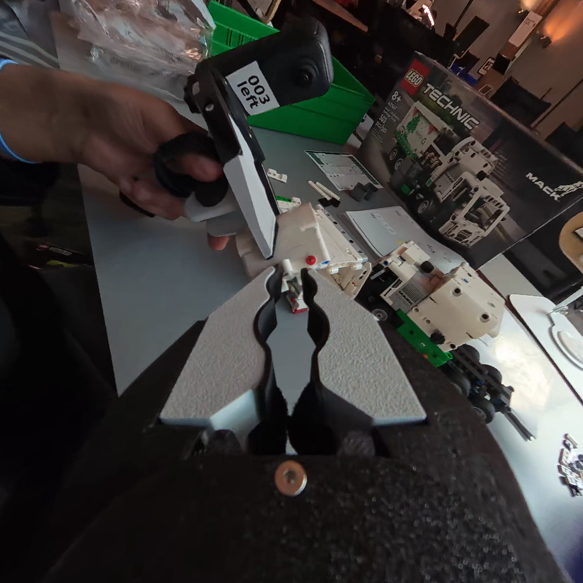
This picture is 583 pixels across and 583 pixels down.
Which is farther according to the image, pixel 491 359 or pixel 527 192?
pixel 527 192

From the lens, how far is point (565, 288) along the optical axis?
1.090m

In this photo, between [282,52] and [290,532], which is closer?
[290,532]

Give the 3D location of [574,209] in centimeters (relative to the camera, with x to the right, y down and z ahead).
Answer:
(108.8, -30.9, 100.5)

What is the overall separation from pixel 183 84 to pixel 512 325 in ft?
2.192

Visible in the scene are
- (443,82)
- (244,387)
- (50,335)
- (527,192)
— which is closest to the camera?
(244,387)

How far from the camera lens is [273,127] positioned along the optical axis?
50.5 cm

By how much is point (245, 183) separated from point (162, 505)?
15.8 cm

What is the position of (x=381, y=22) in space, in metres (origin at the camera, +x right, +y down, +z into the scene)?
(0.555, -1.666, 1.665)

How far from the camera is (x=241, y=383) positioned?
2.82 inches

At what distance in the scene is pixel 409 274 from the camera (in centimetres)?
26.5

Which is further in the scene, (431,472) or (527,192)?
(527,192)

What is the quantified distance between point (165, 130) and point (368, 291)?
236 millimetres

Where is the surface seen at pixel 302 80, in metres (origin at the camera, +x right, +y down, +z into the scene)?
(0.009, -0.168, 0.214)

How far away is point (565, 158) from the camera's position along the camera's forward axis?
354mm

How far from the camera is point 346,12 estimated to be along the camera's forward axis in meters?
2.582

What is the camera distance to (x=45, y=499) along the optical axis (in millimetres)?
210

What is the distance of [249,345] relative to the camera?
0.277 ft

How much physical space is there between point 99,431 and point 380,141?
2.072 feet

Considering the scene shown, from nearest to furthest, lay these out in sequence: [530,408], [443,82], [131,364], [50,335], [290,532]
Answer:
1. [290,532]
2. [131,364]
3. [50,335]
4. [530,408]
5. [443,82]

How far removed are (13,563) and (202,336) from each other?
0.854 ft

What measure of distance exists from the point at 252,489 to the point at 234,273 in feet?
0.795

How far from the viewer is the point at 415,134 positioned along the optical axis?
0.489 m
